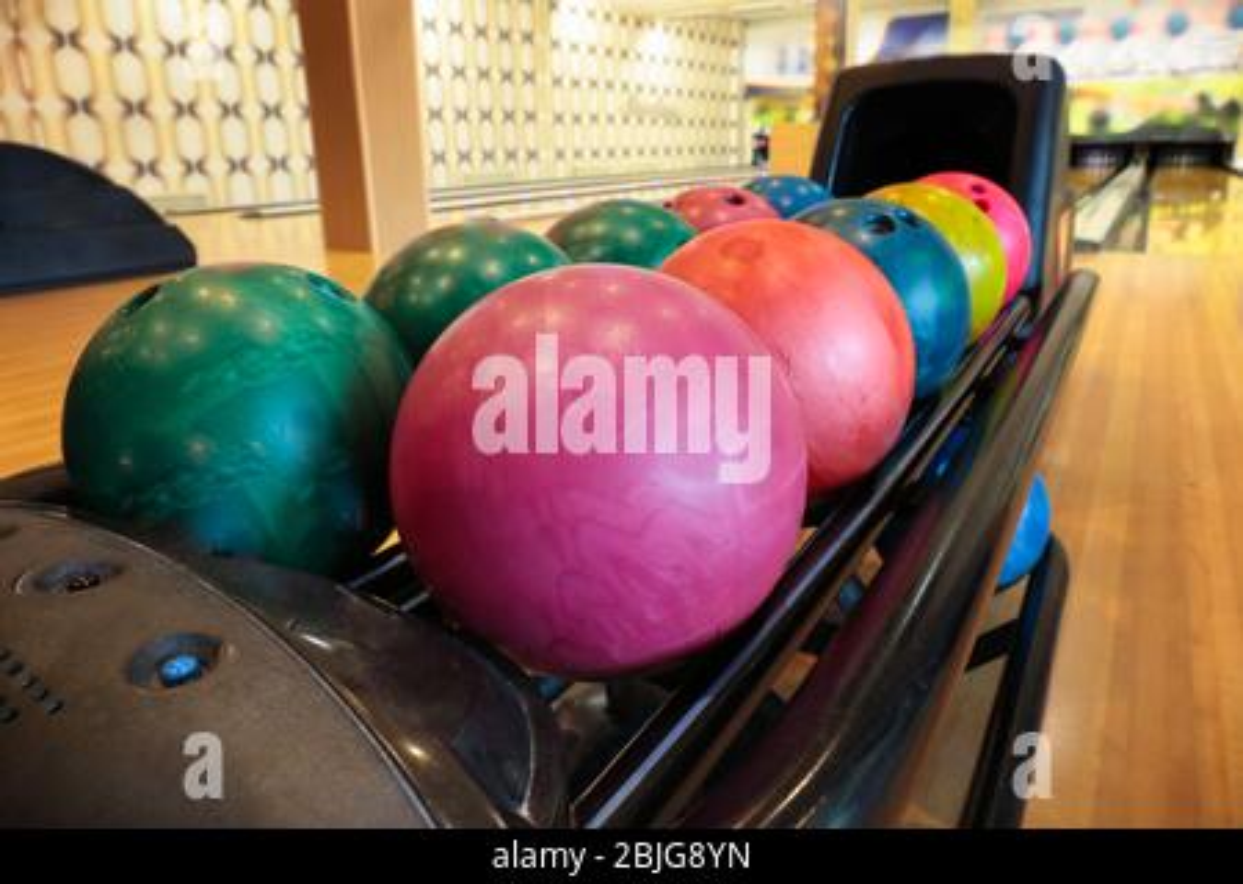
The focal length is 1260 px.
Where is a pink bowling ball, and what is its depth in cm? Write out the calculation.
Position in the image: (600, 471)
Opposite edges: (396, 432), (799, 504)
Size in the image = √((799 - 396)² + (504 - 432)²) = 409 px
Physical size ≈ 24.2 cm
Distance = focal length · physical size / size in the image = 1260 · 24.2 / 409 = 74.6 cm
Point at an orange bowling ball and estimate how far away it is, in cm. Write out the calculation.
Position in the image: (816, 335)
Opposite edges: (744, 222), (890, 446)
Size in the image = √((890 - 744)² + (446 - 222)²) = 267 px
Physical size ≈ 20.8 cm
Distance = focal length · physical size / size in the image = 1260 · 20.8 / 267 = 98.2 cm
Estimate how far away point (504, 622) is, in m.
0.761
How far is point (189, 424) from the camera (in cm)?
83.7
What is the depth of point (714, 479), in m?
0.740
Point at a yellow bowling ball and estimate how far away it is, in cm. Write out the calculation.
Position in the image: (962, 241)
Opposite edges: (915, 183), (1001, 305)
Size in the image = √((1001 - 915)² + (305 - 183)²) = 149 px
Physical size ≈ 17.3 cm
Distance = focal length · physical size / size in the image = 1260 · 17.3 / 149 = 146.3 cm
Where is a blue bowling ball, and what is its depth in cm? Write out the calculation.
Position in the image: (910, 277)
Opposite edges: (860, 200), (959, 357)
Size in the image = √((959 - 860)² + (357 - 200)²) = 186 px
Physical size ≈ 17.9 cm
Distance = focal length · physical size / size in the image = 1260 · 17.9 / 186 = 121.3 cm
